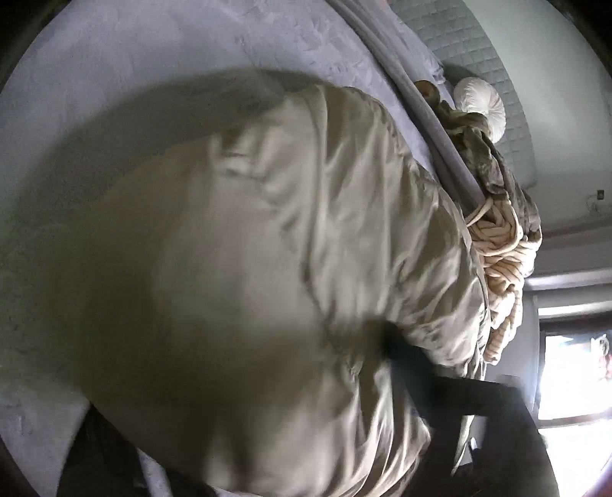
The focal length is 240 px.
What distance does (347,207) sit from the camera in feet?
0.35

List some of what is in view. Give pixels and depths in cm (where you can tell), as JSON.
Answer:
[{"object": "rolled grey blanket", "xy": [432, 117], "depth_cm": 31.7}, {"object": "pale lilac bedspread", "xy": [153, 57]}, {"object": "beige puffer jacket", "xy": [291, 267]}]

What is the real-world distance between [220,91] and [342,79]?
0.15 m

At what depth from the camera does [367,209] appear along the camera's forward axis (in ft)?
0.38

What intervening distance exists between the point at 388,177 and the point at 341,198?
3.9 centimetres

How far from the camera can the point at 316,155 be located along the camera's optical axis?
96 mm

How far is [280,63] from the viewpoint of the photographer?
128 millimetres

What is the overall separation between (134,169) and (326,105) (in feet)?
0.32

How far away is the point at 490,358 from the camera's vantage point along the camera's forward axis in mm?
518

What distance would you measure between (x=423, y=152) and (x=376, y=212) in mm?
327

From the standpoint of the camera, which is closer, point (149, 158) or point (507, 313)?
point (149, 158)

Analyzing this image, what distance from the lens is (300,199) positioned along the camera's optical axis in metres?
0.09

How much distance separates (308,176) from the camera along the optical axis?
9.4cm

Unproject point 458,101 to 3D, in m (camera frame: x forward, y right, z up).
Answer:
(0.751, 0.711, 0.755)

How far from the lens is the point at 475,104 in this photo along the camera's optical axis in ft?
2.37

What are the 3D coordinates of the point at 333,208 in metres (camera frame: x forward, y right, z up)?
(0.103, 0.011, 0.023)

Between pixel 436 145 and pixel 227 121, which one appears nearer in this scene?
pixel 227 121

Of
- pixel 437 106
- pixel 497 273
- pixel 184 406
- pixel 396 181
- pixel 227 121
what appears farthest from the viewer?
pixel 497 273
